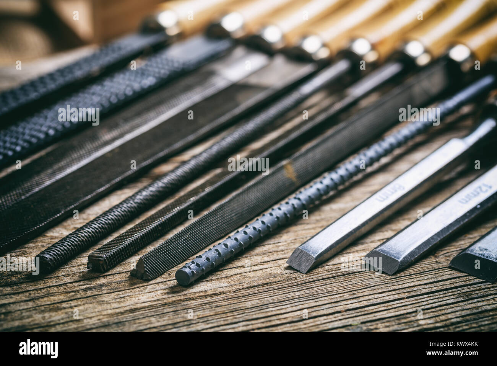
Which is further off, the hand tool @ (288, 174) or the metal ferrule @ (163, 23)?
The metal ferrule, it's more distant.
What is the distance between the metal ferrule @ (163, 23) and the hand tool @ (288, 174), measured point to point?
Close to 113 mm.
